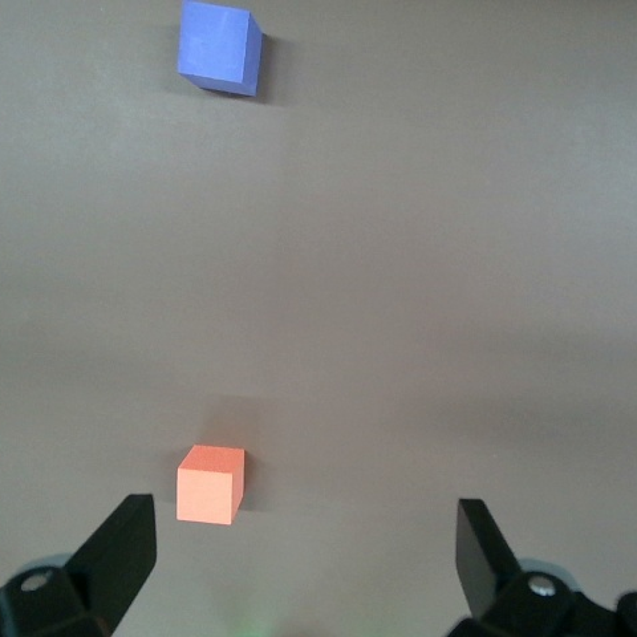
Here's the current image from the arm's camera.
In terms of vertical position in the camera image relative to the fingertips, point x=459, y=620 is further down.
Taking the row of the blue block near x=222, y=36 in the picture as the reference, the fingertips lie below it.
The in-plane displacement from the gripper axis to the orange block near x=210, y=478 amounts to 129 mm left and 152 mm down.
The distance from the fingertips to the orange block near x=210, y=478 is 420 mm.
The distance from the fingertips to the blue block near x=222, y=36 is 430 mm.
